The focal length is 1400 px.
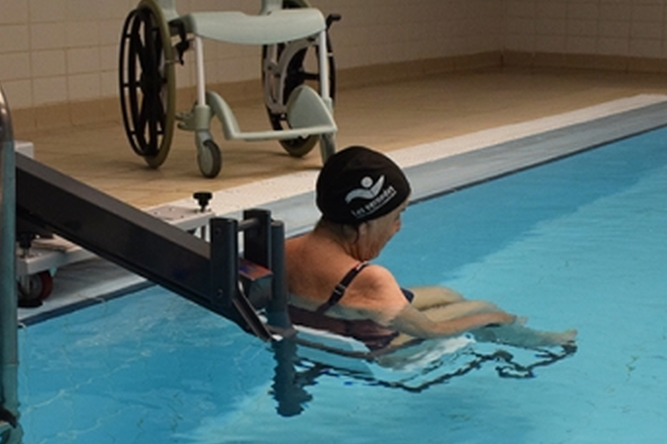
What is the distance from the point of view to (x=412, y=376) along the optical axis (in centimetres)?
297

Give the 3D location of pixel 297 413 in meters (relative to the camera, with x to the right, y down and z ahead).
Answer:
(-0.07, 0.39, 2.82)

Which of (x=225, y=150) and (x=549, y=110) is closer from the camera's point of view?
(x=225, y=150)

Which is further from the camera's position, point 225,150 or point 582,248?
point 225,150

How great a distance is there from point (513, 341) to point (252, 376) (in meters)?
0.61

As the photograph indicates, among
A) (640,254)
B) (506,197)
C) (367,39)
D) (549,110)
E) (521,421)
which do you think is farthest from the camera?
(367,39)

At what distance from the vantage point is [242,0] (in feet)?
26.8

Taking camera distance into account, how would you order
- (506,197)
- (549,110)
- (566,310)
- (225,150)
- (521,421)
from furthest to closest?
(549,110), (225,150), (506,197), (566,310), (521,421)

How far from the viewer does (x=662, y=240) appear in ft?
15.0

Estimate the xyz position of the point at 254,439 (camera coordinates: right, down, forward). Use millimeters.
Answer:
(-153, 420, 2686)

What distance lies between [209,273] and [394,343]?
1.39ft

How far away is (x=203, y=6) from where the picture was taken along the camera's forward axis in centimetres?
783

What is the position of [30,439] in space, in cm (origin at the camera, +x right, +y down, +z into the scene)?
(-57, 41, 261)

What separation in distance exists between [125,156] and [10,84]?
0.96 m

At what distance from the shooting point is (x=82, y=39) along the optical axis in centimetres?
710

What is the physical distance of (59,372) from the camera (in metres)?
2.99

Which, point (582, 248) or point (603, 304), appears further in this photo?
point (582, 248)

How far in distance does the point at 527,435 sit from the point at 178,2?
5312 mm

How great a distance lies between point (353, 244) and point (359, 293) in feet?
0.38

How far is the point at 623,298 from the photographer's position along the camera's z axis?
3793 mm

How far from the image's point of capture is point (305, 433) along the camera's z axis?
2720 mm

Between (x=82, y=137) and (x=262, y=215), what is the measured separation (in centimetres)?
376

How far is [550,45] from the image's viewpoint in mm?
11463
